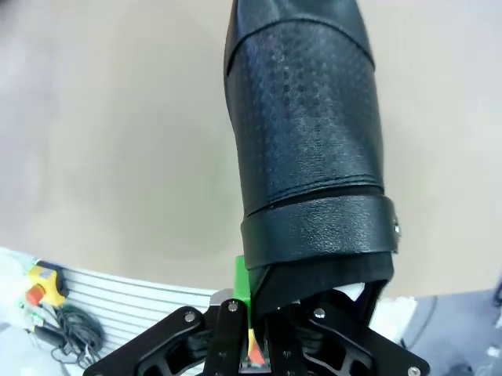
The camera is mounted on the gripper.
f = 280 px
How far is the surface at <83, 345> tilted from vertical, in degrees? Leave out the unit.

82

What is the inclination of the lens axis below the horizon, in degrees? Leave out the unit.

72

